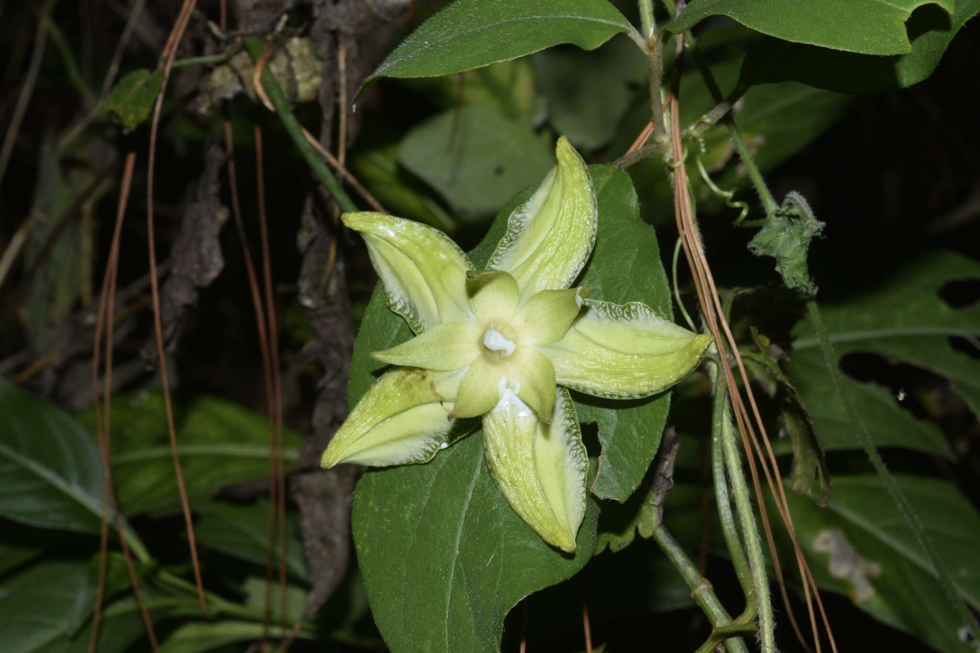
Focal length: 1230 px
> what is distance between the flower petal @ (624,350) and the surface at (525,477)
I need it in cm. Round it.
Somewhere around 2 centimeters.
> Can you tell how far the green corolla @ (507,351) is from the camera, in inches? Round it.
I'd estimate 7 inches.
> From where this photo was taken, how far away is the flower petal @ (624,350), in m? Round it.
Roughly 0.17 meters from the viewpoint.
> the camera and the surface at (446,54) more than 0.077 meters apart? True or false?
true
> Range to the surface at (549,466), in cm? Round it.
Maybe 17 centimeters.
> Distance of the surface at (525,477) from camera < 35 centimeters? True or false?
true
